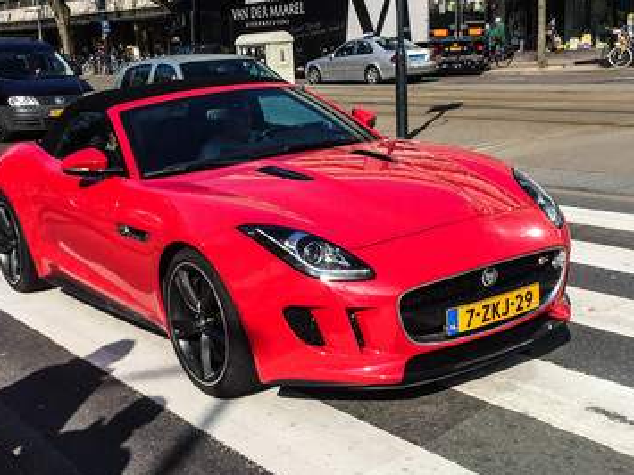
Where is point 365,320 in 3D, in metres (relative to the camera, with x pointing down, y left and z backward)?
(0.33, -0.19, -3.54)

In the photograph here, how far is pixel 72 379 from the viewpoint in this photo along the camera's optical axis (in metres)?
4.59

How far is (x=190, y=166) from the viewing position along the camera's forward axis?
465 centimetres

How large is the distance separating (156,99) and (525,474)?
2927 millimetres

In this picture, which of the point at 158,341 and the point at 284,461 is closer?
the point at 284,461

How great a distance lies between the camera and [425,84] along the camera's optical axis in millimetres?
25529

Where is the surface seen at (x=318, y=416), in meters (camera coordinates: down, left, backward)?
(0.80, -0.01, -3.96)

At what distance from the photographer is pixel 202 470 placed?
11.7 feet

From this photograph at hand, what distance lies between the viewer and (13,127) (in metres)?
15.5

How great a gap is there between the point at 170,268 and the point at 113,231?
2.13ft

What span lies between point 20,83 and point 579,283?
12.8 m

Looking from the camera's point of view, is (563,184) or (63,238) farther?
(563,184)

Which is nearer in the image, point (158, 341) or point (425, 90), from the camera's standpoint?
point (158, 341)

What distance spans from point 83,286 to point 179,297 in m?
1.24

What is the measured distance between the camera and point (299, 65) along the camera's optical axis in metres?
33.1

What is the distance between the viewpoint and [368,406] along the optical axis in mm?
4034

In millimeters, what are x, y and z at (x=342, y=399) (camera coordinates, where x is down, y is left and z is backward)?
(753, -116, -4133)

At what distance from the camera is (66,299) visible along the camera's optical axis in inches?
239

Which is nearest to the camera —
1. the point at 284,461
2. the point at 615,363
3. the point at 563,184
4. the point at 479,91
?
the point at 284,461

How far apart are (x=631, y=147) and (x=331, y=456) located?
8.83 meters

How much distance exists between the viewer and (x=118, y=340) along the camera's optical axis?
5134 mm

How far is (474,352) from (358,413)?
629 millimetres

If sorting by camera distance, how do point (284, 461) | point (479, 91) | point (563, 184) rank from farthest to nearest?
point (479, 91) → point (563, 184) → point (284, 461)
